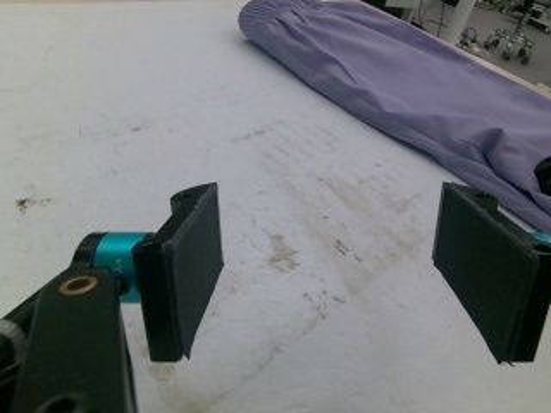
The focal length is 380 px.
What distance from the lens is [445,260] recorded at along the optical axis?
0.11 m

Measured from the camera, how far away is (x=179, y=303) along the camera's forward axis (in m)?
0.08

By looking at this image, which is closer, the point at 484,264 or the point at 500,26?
the point at 484,264

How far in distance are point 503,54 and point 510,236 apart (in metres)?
3.48

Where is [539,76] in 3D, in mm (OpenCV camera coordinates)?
(1940, -956, 2618)

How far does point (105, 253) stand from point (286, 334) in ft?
0.28

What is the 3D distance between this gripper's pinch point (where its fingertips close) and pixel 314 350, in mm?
56

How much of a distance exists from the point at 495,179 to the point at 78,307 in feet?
0.84

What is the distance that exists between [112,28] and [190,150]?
0.588ft

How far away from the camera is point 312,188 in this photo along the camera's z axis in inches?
8.38

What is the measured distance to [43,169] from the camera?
0.615 feet

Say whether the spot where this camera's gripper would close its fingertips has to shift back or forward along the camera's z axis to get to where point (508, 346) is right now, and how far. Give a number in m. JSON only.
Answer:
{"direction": "back", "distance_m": 0.038}

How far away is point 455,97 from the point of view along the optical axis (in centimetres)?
32.5

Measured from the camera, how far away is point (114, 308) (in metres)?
0.06

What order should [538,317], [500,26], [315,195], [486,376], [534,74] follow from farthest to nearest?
1. [500,26]
2. [534,74]
3. [315,195]
4. [486,376]
5. [538,317]

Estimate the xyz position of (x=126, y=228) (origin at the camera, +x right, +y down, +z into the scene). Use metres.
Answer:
(-0.066, 0.010, 0.170)

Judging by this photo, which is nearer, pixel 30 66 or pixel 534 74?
pixel 30 66

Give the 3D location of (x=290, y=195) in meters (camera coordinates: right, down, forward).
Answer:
(0.008, -0.006, 0.205)

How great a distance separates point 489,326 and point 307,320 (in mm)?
80

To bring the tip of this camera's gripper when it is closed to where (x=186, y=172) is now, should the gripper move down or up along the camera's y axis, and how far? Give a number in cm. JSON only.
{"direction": "up", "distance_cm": 2.5}

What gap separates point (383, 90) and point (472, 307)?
247 millimetres

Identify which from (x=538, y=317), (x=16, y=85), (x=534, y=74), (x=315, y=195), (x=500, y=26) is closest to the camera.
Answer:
(x=538, y=317)

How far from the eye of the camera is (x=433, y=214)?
21.5cm

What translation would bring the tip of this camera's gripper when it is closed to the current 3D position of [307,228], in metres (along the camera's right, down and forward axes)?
(0.000, 0.004, 0.076)

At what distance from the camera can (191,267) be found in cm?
8.3

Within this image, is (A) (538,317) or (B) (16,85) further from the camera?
(B) (16,85)

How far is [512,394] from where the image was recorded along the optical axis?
14.2 centimetres
